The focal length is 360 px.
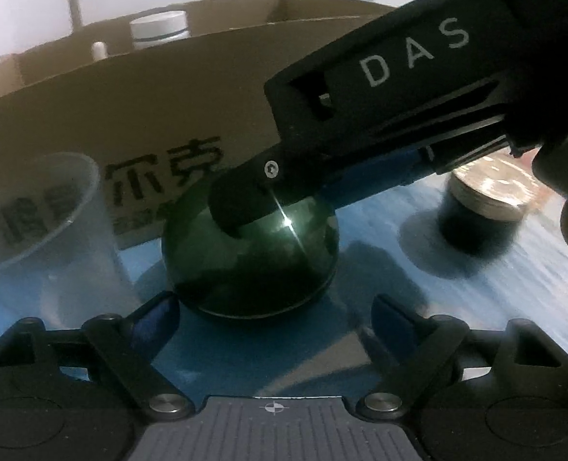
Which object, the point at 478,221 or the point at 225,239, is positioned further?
the point at 478,221

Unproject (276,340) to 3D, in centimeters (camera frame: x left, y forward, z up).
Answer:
(0.3, 15.9, -5.0)

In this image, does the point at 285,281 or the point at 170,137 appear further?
the point at 170,137

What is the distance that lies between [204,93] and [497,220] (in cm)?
17.1

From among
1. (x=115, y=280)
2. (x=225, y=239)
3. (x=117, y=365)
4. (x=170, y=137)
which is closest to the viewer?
(x=117, y=365)

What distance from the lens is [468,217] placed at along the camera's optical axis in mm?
187

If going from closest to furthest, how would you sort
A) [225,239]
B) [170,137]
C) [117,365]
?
[117,365], [225,239], [170,137]

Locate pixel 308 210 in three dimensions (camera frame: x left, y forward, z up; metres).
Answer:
(-0.008, 0.126, 0.007)

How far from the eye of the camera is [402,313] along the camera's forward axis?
109mm

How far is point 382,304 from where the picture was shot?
0.400ft

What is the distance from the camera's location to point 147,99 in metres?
0.15

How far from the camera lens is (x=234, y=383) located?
0.469 ft

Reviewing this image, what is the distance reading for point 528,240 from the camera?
19.8cm

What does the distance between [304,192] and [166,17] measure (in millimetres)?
257

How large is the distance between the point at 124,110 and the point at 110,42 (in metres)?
0.21

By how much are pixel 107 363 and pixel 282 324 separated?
10.3 centimetres

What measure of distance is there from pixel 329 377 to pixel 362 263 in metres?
0.07

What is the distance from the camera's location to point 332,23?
17.2cm

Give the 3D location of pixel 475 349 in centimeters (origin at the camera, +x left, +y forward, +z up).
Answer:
(-5.0, 8.2, -3.1)

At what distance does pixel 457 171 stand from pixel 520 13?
159 mm

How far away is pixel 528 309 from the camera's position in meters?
0.16

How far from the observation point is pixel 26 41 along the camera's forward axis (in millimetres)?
1139

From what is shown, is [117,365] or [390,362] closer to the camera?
[117,365]
